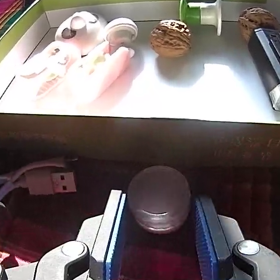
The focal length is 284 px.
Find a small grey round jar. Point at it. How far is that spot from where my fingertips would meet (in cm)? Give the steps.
Where the fingertips would meet: pixel (159, 201), depth ≈ 12.9 cm
Small grey round jar: pixel (159, 205), depth ≈ 11.3 cm
Forward = object depth - fingertip depth = 11.3 - 12.9 = -1.6 cm
Right of the fingertips ≈ 0.0 cm
Down from the fingertips ≈ -0.3 cm
Distance = √(forward² + right² + down²) = √((-1.6)² + 0.0² + (-0.3)²) = 1.6 cm
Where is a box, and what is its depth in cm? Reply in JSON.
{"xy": [159, 139], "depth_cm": 12.7}
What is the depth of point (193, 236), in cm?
12.0
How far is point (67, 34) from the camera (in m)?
0.21
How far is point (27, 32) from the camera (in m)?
0.22
